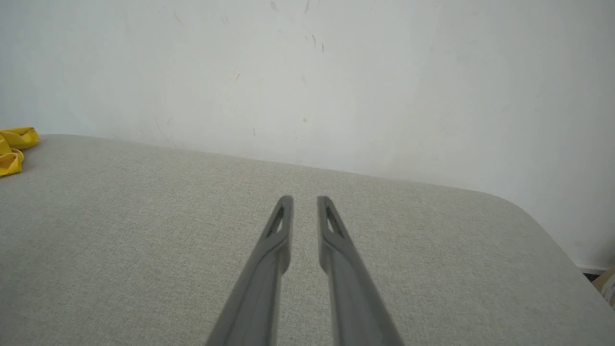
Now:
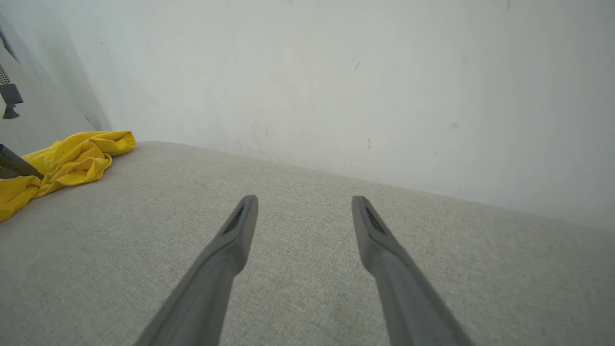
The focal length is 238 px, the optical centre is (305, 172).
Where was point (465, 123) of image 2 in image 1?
[307, 119]
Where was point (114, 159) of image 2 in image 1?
[25, 153]
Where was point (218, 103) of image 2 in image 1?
[117, 97]
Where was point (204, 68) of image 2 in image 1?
[100, 65]
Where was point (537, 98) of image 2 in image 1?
[340, 105]
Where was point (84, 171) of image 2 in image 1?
[7, 164]
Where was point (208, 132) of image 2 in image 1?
[107, 123]
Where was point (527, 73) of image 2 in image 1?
[333, 91]
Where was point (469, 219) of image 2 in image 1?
[298, 173]
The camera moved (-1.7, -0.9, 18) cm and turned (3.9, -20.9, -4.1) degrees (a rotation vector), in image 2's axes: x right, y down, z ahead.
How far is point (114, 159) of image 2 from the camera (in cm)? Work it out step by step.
Same point in image 1: (25, 153)
Lens distortion: too large to triangulate
Depth ≈ 39.6 cm
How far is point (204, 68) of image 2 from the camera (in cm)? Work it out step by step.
Same point in image 1: (100, 65)
Lens distortion: too large to triangulate
Depth ≈ 52.9 cm
